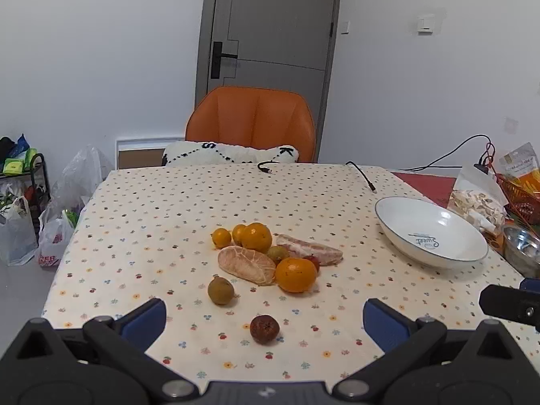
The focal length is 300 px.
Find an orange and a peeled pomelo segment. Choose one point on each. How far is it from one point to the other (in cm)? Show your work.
Orange: at (294, 274), depth ≈ 31.1 cm
Peeled pomelo segment: at (250, 265), depth ≈ 34.1 cm
Difference across the image ≈ 4.9 cm
Depth difference = 34.1 - 31.1 = 3.0 cm
Straight-line distance = √(difference across the image² + depth difference²) = √(4.9² + 3.0²) = 5.7 cm
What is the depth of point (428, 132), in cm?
114.5
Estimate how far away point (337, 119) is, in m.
1.844
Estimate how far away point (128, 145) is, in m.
1.643
